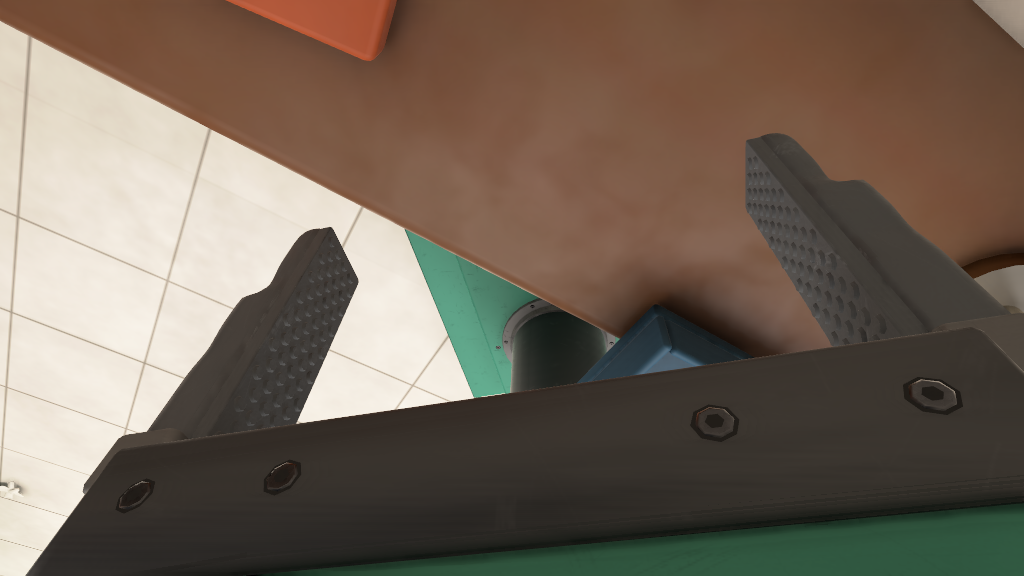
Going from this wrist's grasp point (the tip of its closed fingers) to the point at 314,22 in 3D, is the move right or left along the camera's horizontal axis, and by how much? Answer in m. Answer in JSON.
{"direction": "left", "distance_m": 0.064}

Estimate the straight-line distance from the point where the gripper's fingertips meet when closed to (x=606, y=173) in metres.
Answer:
0.064

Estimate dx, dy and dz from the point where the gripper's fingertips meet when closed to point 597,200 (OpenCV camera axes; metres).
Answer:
(0.027, -0.014, 0.059)

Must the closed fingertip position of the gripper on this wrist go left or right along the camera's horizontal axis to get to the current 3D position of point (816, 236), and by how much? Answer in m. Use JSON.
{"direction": "right", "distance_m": 0.050}

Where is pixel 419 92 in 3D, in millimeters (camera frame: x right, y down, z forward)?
(-32, -67, 189)

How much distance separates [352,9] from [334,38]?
1.0 cm

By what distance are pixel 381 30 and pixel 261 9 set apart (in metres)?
0.035

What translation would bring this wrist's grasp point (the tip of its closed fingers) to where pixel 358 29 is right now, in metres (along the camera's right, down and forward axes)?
(-0.051, -0.057, 0.012)

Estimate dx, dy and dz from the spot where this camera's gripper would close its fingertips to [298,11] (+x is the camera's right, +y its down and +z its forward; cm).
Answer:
(-6.8, -6.1, 0.9)

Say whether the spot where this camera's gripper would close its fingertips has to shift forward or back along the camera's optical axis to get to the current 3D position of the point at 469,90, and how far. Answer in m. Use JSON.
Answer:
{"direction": "forward", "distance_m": 0.037}

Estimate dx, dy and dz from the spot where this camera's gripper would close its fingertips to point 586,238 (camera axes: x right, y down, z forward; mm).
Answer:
(24, 0, 70)

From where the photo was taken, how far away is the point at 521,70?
18.4 cm

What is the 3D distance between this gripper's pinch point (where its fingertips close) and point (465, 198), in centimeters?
6.7

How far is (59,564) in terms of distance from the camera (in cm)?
6.4

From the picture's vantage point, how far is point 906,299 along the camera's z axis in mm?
81

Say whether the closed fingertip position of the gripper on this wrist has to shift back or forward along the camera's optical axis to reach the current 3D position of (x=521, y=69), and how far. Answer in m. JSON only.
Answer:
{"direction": "forward", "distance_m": 0.032}

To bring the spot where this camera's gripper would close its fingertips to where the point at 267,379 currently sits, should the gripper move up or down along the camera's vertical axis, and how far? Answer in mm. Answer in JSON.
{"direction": "down", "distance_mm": 39}

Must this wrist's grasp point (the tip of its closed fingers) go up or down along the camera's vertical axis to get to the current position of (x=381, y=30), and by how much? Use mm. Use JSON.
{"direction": "up", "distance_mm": 57}

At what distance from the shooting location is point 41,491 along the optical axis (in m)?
1.743
